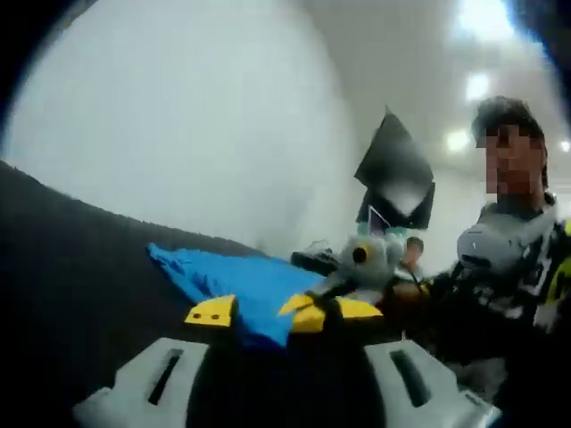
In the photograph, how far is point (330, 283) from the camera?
9.39 inches

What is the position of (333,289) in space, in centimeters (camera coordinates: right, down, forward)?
(5.6, 9.7, 22.7)

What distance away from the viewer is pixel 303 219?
1.510 m

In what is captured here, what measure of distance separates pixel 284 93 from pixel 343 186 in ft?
4.583

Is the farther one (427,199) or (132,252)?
(427,199)

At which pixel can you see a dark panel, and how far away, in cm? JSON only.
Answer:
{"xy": [396, 174], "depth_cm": 76.1}

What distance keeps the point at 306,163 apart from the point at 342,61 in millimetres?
1097

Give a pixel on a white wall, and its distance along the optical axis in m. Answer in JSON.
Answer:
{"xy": [196, 117], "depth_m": 0.562}

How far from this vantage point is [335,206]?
2.058 meters

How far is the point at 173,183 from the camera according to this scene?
57.2 centimetres

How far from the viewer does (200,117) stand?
57.4 cm

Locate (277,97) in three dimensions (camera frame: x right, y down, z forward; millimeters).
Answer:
(-69, -633, 882)

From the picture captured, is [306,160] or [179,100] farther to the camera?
[306,160]

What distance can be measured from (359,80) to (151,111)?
1.772 m

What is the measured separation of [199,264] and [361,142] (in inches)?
95.85

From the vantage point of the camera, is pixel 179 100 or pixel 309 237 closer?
pixel 179 100

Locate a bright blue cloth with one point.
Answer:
(241, 281)

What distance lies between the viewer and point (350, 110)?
1796mm

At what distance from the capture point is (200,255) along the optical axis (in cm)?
34.9

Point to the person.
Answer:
(525, 169)

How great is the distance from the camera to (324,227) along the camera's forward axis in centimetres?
194.1

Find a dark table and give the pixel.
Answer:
(80, 267)
